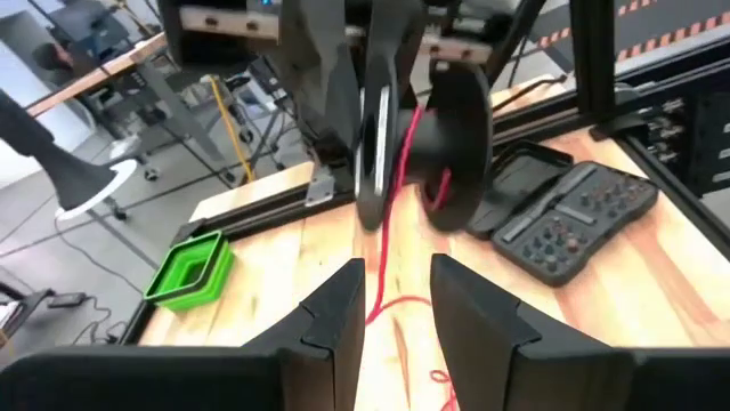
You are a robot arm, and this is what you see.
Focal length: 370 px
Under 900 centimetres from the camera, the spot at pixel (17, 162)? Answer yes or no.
yes
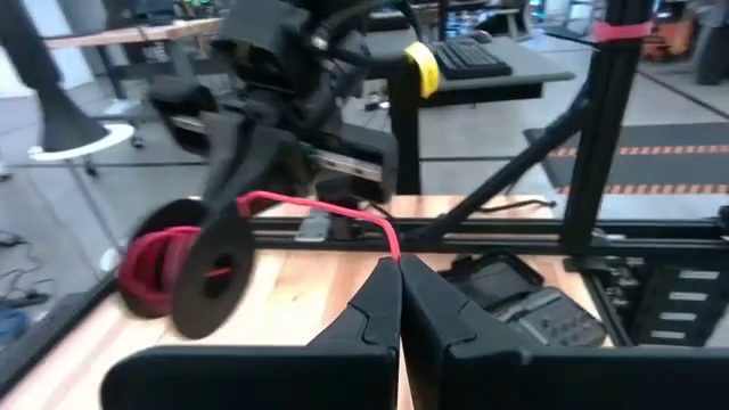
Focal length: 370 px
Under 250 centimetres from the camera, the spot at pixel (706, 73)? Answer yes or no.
no
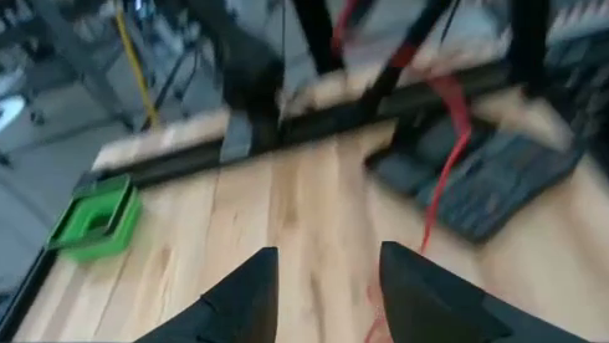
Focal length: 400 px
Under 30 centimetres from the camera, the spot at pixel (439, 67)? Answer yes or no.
no
